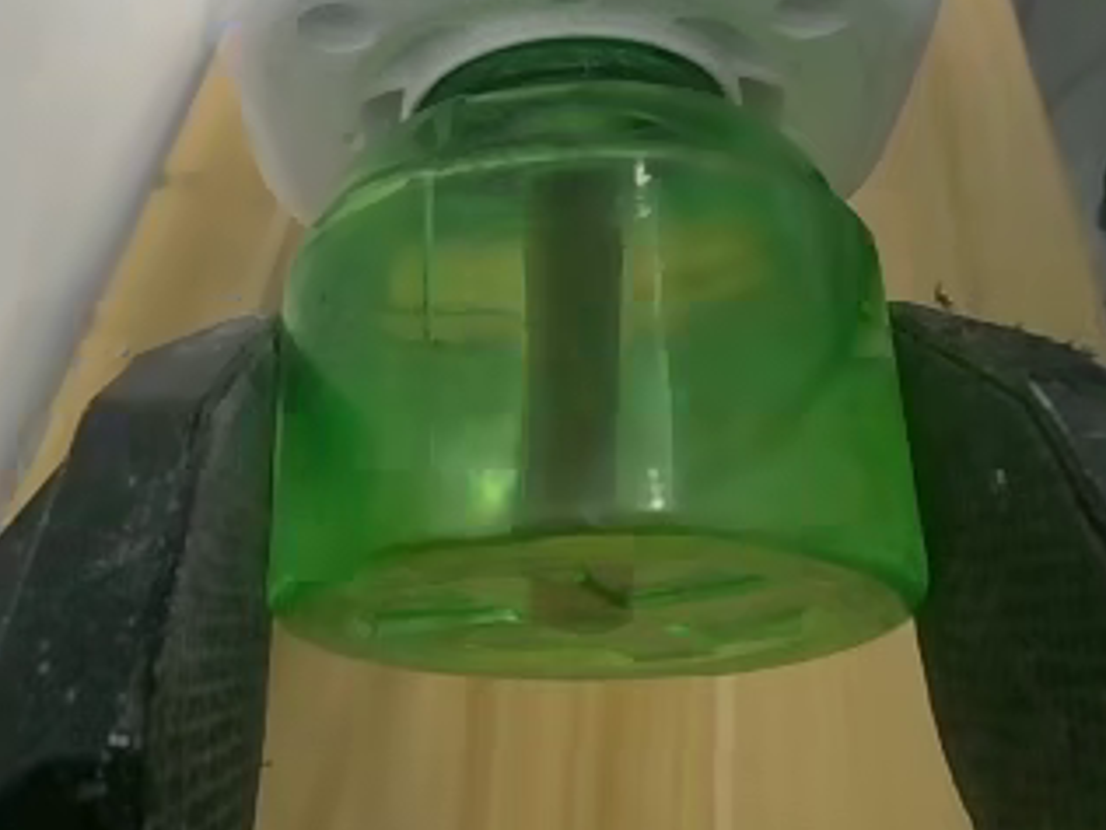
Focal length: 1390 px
> Compute the depth of the green bottle at (593,439) in camera coordinates.
1) 3.9 centimetres
2) 1.9 centimetres
3) 8.1 centimetres
4) 0.9 centimetres
3) 8.1 centimetres
> Is the width of the green bottle at (593,439) above 8 centimetres?
1) Yes
2) No
2) No
